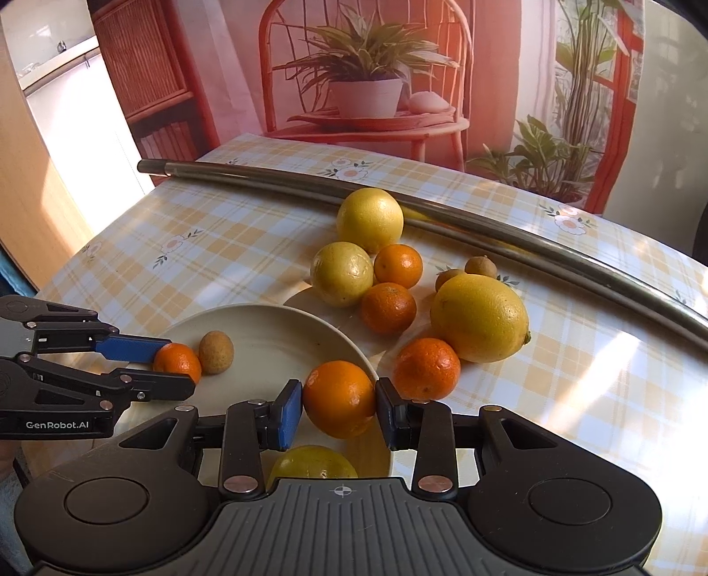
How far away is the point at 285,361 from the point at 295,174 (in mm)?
225

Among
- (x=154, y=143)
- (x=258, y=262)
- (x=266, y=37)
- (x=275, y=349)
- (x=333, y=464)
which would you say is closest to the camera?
(x=333, y=464)

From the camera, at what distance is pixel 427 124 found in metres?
0.589

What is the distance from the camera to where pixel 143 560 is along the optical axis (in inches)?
1.30

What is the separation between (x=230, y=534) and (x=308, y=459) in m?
0.097

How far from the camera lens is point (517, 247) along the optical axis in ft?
0.799

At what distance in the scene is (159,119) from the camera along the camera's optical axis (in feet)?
1.782

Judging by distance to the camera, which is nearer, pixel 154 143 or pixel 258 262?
pixel 258 262

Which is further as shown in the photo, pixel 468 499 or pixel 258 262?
pixel 258 262

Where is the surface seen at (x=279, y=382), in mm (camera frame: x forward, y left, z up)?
(211, 39, -48)

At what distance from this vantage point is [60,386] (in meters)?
0.121

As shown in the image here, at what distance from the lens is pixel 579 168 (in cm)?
61.7

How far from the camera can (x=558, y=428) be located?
0.541 ft

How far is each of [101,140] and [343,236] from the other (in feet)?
3.796

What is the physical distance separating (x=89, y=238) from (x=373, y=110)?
3.539 ft

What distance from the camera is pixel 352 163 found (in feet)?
1.356

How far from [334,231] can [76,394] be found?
0.260m

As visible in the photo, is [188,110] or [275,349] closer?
[275,349]

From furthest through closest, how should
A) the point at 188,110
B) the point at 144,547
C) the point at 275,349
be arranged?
the point at 188,110 > the point at 275,349 > the point at 144,547

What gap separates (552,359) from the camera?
0.645ft

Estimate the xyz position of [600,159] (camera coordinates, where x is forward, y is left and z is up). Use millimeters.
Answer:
(582, -673, 385)

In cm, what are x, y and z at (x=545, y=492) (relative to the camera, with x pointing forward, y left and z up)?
(4.8, -4.0, -3.6)

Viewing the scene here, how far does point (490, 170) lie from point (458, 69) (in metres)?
0.264
